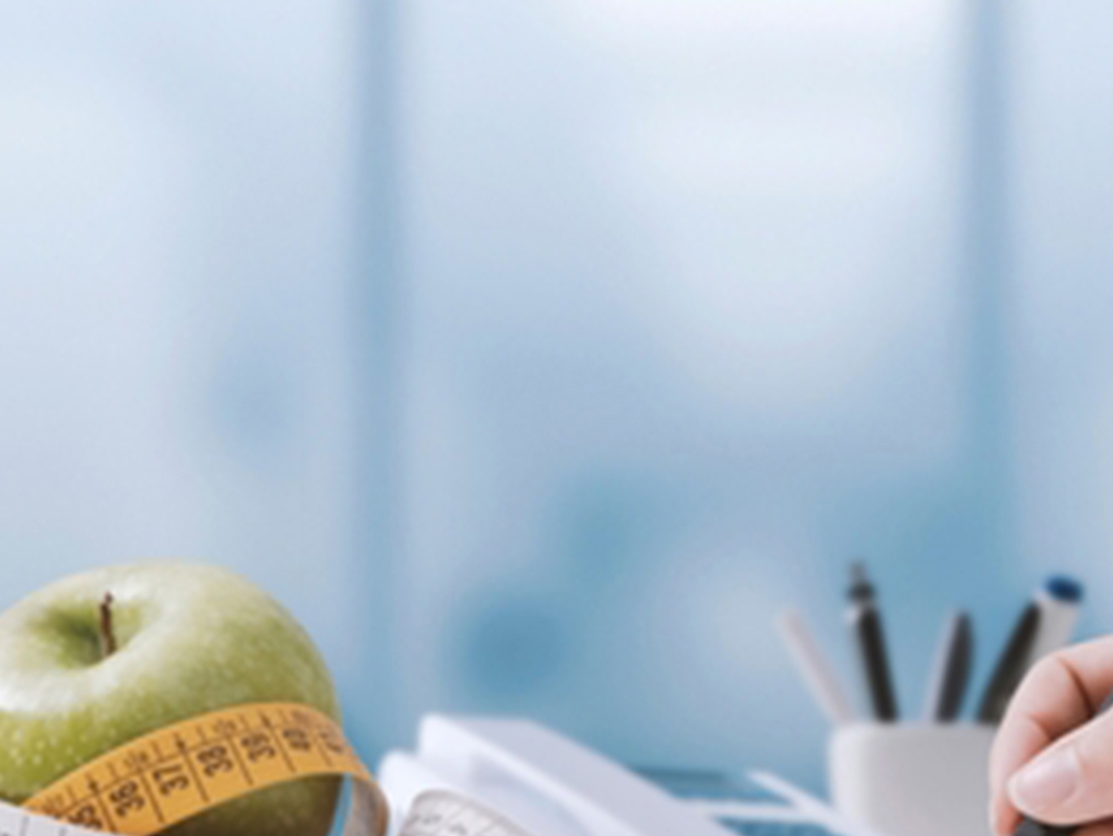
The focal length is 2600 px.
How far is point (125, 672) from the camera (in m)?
0.52
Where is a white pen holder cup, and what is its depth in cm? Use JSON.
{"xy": [924, 794], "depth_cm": 107.7}
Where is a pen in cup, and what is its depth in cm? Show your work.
Position in the image: (871, 645)
Edge pixels: (855, 564), (887, 720)
Apparent span = √((887 − 855)² + (720 − 564)²) = 159 px
Actual span ≈ 7.0 cm
Depth = focal length × actual span / apparent span = 2600 × 7.0 / 159 = 114.5 cm
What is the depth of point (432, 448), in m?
1.25
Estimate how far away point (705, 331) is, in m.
1.32
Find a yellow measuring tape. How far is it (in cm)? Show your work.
Position in the image: (200, 769)
Edge pixels: (24, 807), (341, 733)
Apparent span = √((341 − 24)² + (807 − 733)²) = 326 px
Actual span ≈ 6.4 cm
Depth = focal length × actual span / apparent span = 2600 × 6.4 / 326 = 51.0 cm
